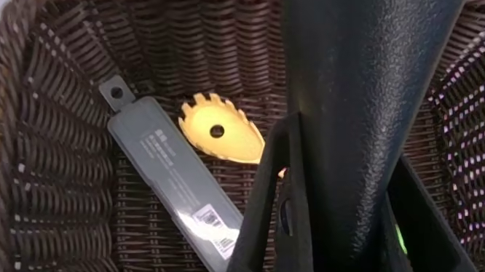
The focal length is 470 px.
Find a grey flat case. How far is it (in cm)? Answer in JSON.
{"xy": [166, 175], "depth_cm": 29.6}
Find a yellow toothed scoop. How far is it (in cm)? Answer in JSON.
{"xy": [219, 129], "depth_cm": 32.0}
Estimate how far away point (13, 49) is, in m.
0.23
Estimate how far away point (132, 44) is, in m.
0.28
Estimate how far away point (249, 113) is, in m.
0.34
